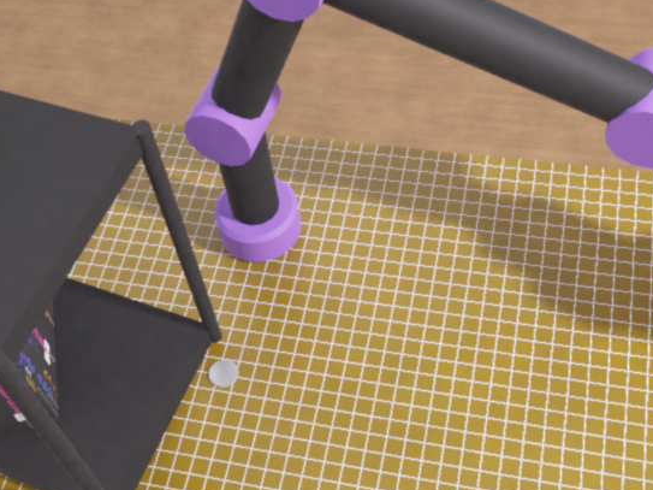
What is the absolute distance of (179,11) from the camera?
1.984m

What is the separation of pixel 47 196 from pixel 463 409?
345 millimetres

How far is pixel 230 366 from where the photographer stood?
761mm

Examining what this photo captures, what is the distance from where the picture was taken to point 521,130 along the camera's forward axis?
173.6cm

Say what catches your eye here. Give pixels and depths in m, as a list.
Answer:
- coin (224, 373): 0.758 m

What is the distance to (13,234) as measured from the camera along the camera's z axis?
0.537 metres

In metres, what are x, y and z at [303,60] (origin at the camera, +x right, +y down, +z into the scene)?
(-0.043, -0.348, 1.876)

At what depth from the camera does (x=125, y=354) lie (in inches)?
29.77

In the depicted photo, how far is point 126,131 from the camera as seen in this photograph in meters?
0.572

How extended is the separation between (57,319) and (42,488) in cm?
13.7

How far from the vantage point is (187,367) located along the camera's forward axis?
745 mm

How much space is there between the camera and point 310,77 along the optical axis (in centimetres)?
185.0

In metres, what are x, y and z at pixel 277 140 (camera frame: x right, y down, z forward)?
(-0.044, -0.094, 0.888)
